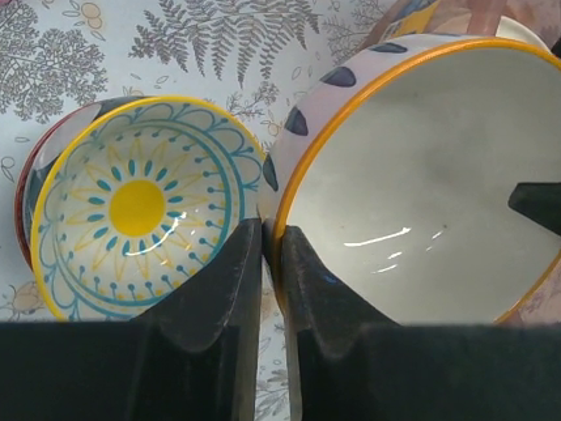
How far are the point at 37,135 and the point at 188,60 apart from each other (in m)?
0.110

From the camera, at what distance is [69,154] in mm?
211

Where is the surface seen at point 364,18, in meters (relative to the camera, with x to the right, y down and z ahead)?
(0.071, -0.163, 0.426)

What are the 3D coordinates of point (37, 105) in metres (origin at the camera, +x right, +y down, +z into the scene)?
(-0.143, -0.062, 0.294)

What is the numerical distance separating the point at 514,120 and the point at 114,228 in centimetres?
19.8

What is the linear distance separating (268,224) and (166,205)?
0.158m

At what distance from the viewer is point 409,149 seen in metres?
0.175

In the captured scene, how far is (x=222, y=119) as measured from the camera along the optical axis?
0.245 meters

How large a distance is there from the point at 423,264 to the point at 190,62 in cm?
22.7

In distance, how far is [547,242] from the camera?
0.181m

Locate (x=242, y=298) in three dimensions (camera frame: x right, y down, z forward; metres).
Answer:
(-0.007, 0.016, 0.095)

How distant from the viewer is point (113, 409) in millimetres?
34

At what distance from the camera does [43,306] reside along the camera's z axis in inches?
11.97

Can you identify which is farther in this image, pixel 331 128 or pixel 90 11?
pixel 90 11

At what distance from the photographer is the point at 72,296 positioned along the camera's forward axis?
23.3cm

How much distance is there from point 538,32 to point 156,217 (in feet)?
1.652

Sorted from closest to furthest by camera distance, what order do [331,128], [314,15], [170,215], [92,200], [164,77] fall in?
[331,128]
[92,200]
[170,215]
[164,77]
[314,15]

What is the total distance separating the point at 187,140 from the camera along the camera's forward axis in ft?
0.870

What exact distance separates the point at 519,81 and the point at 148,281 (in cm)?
20.7

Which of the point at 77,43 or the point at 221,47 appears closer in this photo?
the point at 77,43

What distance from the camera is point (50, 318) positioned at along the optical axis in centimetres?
30.7

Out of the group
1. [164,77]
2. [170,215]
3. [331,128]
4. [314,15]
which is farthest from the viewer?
[314,15]

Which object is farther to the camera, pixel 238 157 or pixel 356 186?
pixel 238 157
